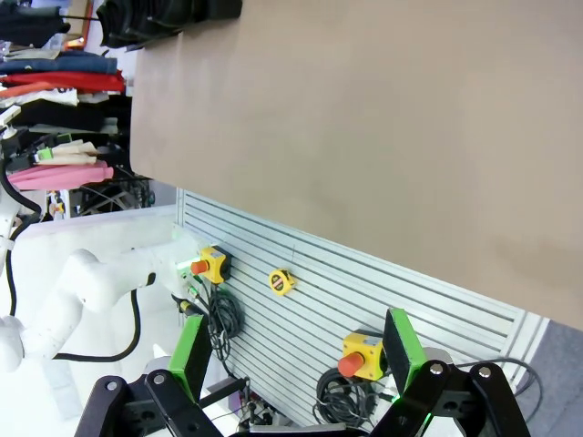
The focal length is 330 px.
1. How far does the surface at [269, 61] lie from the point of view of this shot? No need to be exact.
51 cm
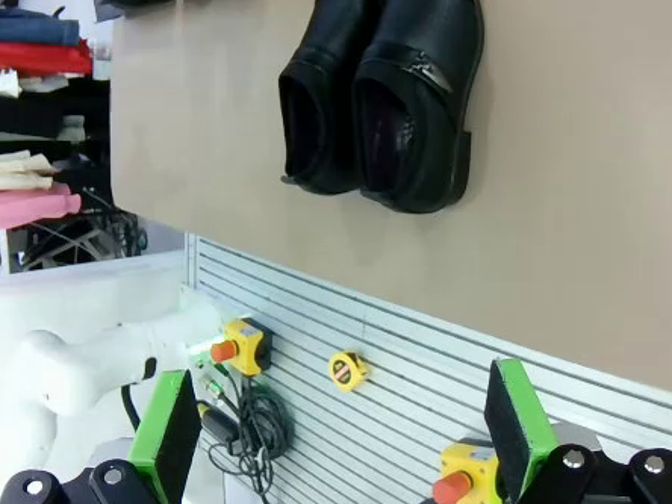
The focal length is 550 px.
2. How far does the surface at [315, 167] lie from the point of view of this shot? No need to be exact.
53 cm
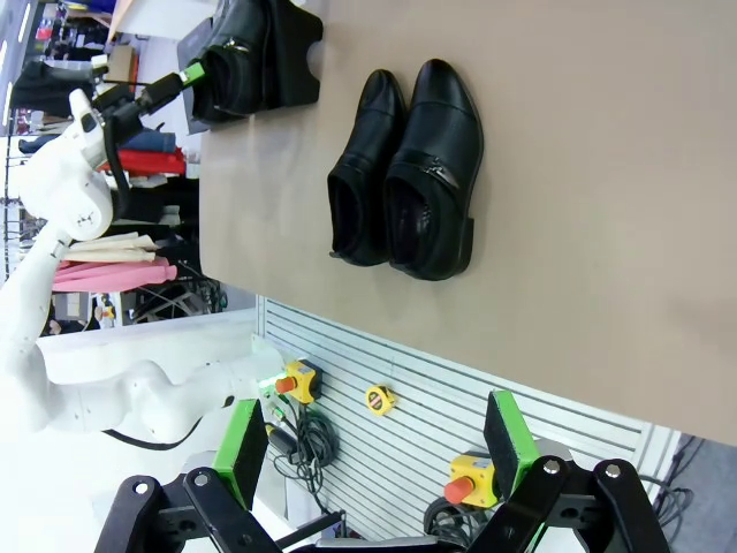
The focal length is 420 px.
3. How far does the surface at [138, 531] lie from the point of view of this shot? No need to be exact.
8 cm
